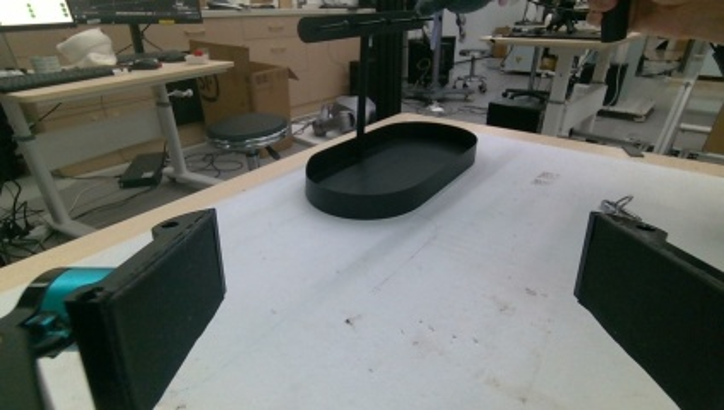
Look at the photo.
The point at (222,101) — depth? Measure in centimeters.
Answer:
The distance between the lens and the point at (222,101) is 234.0 cm.
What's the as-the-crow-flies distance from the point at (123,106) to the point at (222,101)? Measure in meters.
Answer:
The segment joining the point at (123,106) and the point at (222,101) has a length of 0.590 m.
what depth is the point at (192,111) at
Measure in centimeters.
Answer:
The distance between the lens and the point at (192,111) is 245.5 cm.
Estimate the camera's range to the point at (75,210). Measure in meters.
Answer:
The point at (75,210) appears at a camera distance of 1.843 m.
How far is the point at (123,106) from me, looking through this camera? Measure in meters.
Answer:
The point at (123,106) is at a depth of 1.879 m.
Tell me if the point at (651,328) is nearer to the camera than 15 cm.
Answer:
yes
